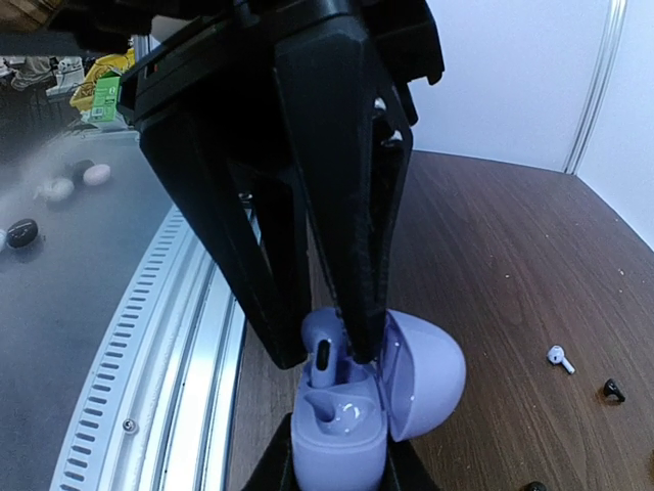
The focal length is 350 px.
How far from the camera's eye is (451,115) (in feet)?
2.178

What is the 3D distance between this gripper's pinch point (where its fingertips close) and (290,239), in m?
0.061

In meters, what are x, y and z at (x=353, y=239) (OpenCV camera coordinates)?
(0.004, -0.001, 0.073)

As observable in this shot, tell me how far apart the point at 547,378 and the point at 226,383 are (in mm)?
283

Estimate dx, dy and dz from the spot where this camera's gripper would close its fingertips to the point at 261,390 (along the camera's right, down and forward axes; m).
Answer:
(-0.056, 0.057, 0.152)

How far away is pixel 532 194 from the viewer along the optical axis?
0.571 metres

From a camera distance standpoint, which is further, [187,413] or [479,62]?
[479,62]

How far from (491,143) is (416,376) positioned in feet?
2.528

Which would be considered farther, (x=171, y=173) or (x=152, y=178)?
(x=152, y=178)

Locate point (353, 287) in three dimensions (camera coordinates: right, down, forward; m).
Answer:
(0.005, 0.010, 0.077)

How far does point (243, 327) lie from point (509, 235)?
14.73 inches

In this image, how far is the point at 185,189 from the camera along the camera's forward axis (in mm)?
82

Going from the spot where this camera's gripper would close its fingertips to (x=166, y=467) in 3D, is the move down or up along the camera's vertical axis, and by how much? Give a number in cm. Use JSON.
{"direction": "down", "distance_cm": 9.7}

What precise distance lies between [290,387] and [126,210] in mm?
333

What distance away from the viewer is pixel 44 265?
311 millimetres

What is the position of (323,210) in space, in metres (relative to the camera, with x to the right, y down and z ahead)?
(-0.002, -0.007, 0.073)

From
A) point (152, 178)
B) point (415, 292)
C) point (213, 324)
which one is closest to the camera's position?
point (213, 324)

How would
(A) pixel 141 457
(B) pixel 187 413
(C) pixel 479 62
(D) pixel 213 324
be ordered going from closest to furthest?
(A) pixel 141 457, (B) pixel 187 413, (D) pixel 213 324, (C) pixel 479 62

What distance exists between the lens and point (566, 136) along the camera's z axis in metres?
0.695

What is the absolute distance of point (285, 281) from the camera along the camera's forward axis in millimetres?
106

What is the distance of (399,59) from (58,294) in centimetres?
37.6

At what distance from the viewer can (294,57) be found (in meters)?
0.065

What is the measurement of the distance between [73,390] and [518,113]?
2.873 ft

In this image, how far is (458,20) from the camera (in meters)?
0.544

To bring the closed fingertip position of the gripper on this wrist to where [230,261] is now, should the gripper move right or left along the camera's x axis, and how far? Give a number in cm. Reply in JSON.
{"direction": "left", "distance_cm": 2.7}

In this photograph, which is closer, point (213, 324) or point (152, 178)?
point (213, 324)

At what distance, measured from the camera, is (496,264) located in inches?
15.48
